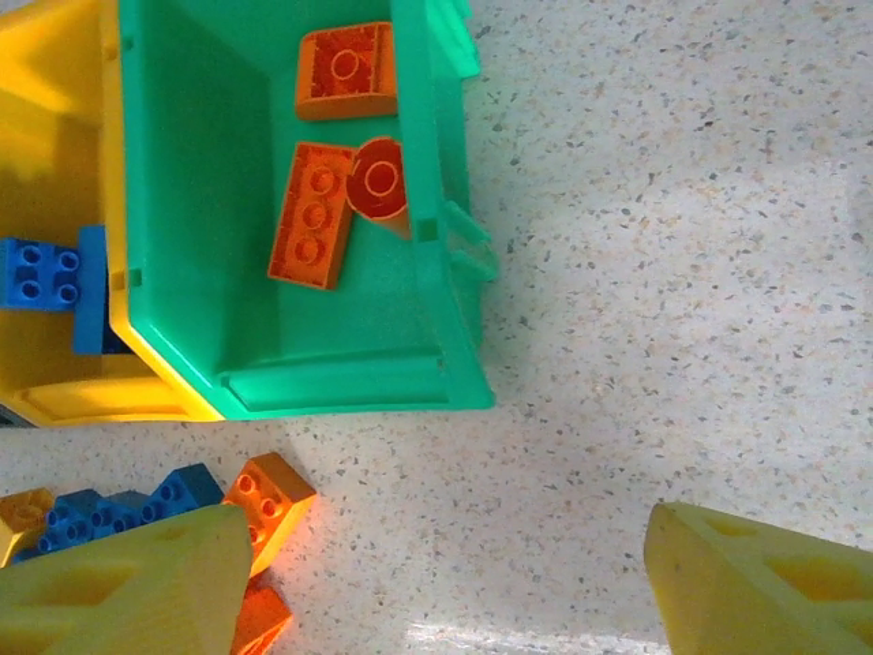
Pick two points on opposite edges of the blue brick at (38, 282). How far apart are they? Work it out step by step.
Real size ~ 3.2 cm
Opposite edges: (37, 309), (40, 242)
Apparent size = sqrt((40 - 37)**2 + (309 - 242)**2) = 67 px
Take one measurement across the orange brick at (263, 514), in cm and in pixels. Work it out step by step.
Real size ~ 3.4 cm
Opposite edges: (230, 491), (291, 533)
Apparent size = sqrt((291 - 230)**2 + (533 - 491)**2) = 74 px
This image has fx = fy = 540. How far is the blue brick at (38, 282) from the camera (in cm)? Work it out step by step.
Depth = focal length * real size / apparent size = 540 * 3.2 / 67 = 25.8 cm
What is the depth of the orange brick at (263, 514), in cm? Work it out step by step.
Depth = focal length * real size / apparent size = 540 * 3.4 / 74 = 24.8 cm
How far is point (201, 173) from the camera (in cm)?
21.7
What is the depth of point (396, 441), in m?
0.241
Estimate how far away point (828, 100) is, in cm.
18.7
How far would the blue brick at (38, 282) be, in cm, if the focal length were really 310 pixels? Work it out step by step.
Depth = focal length * real size / apparent size = 310 * 3.2 / 67 = 14.8 cm
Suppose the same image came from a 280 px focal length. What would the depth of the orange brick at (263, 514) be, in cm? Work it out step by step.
Depth = focal length * real size / apparent size = 280 * 3.4 / 74 = 12.9 cm
